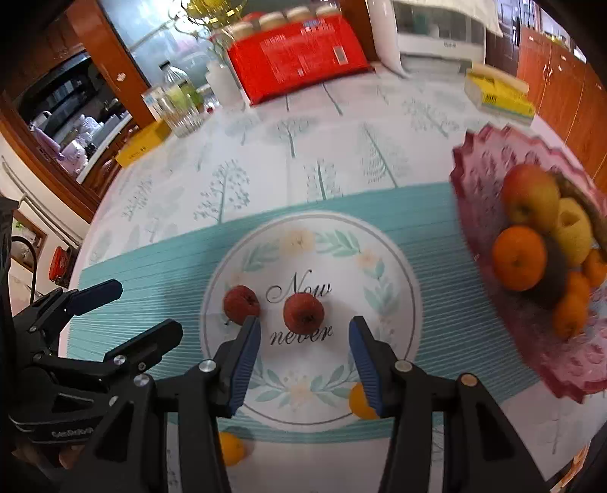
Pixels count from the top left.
<question>Which is at less depth: the surface at (x=274, y=344) or the surface at (x=333, y=145)?</question>
<answer>surface at (x=274, y=344)</answer>
<question>Which one is more in the foreground, the surface at (x=343, y=80) or the surface at (x=411, y=220)?</question>
<answer>surface at (x=411, y=220)</answer>
<question>Quick one: depth of the surface at (x=429, y=253)? [centimetres] Leave out the unit.</question>
<answer>18.5</answer>
<question>How far off is the surface at (x=268, y=289) from whoever took this picture? [centimetres] Leave out the unit.</question>
<answer>20.7</answer>
<question>From the surface at (x=274, y=344), how far is the surface at (x=268, y=289)? [centimetres] Leave out the unit.</question>
<answer>5.1</answer>
<question>Between the surface at (x=429, y=253) and the surface at (x=411, y=220), how far is it? [centimetres] Leave out the unit.</question>
<answer>3.8</answer>
